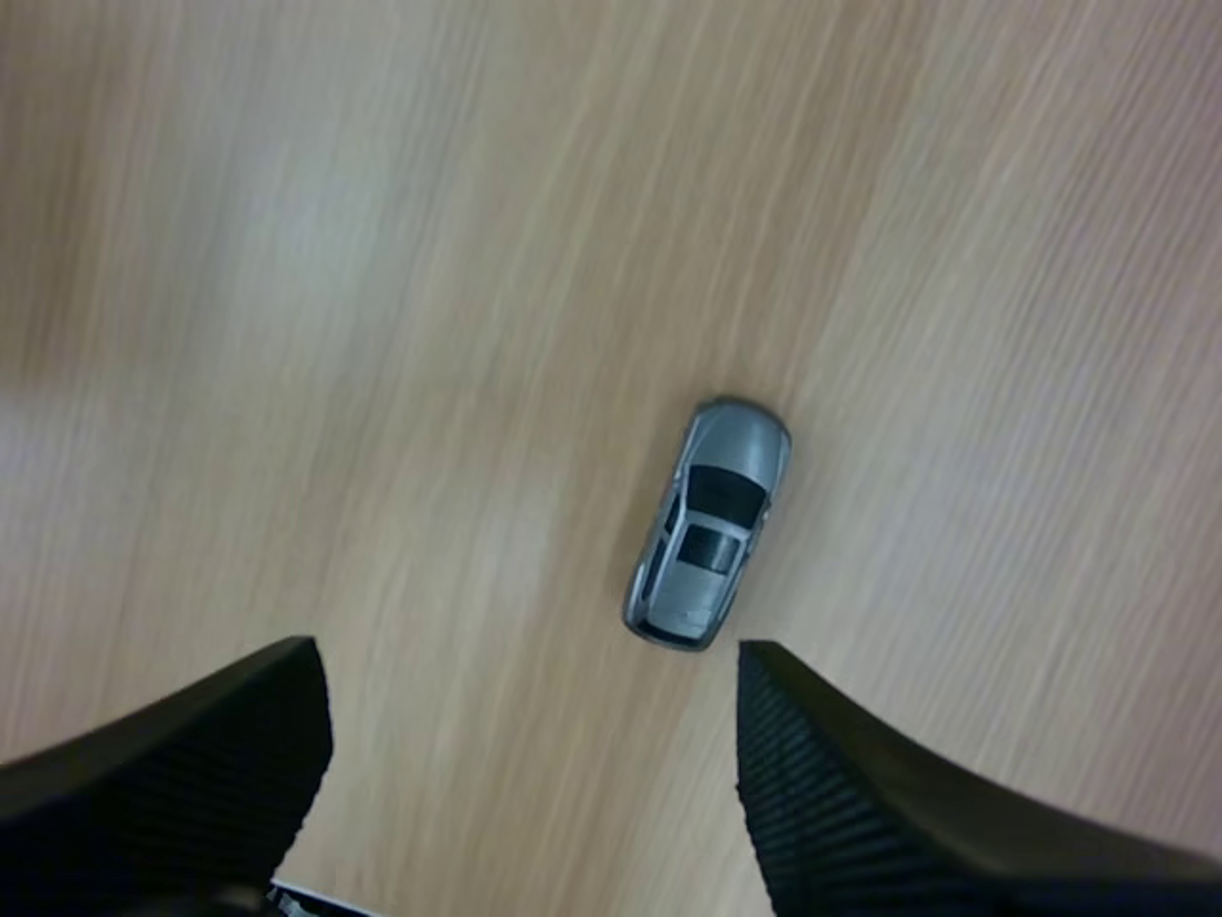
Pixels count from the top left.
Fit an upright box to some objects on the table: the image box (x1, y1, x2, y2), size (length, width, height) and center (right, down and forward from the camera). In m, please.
1. gray toy car: [624, 397, 790, 651]; [0.063, 0.026, 0.022]; [0.024, 0.016, 0.190] m

